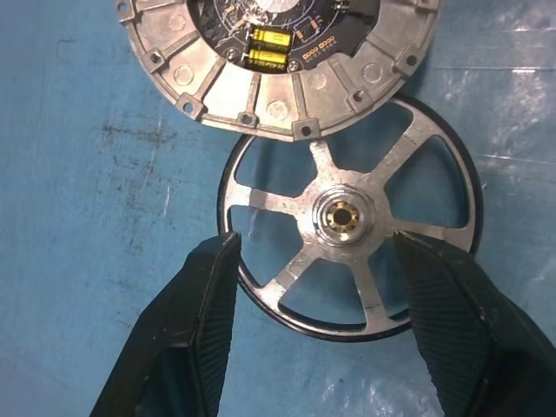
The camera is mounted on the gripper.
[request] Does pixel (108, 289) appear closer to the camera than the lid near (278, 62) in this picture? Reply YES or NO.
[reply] NO
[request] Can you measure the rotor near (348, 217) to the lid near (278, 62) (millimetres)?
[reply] 52 mm
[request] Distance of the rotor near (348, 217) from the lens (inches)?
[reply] 4.3 in
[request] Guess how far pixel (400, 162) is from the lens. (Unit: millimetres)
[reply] 109 mm
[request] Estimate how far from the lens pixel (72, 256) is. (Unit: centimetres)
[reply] 22.2 cm
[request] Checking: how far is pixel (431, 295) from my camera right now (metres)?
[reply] 0.080 m
